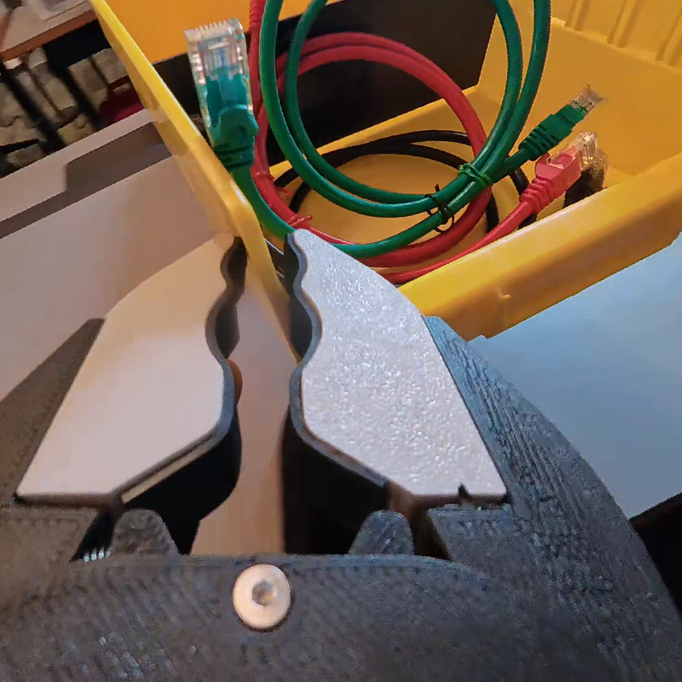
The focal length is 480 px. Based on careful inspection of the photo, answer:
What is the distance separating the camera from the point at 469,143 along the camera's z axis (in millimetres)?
249

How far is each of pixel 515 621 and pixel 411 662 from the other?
12 mm

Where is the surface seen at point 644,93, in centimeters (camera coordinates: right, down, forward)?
(12.8, -10.9, 21.5)

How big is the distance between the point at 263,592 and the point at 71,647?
1.9 centimetres

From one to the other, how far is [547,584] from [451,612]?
0.048 ft

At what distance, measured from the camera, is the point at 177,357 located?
0.082 meters

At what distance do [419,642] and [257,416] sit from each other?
11.27 inches

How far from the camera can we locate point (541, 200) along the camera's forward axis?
198mm

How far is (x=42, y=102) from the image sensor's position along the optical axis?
112.30 inches

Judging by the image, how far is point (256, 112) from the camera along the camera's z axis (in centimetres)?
18.4

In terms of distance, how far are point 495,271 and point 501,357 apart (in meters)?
0.183

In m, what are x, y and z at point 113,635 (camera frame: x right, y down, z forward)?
(-0.023, 0.028, 0.049)

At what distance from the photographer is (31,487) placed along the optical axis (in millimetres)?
62

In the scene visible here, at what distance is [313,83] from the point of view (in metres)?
0.232

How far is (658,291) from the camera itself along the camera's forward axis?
1.073 feet

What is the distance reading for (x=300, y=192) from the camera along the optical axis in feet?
0.779

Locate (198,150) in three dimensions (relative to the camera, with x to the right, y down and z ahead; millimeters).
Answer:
(-39, -53, 119)
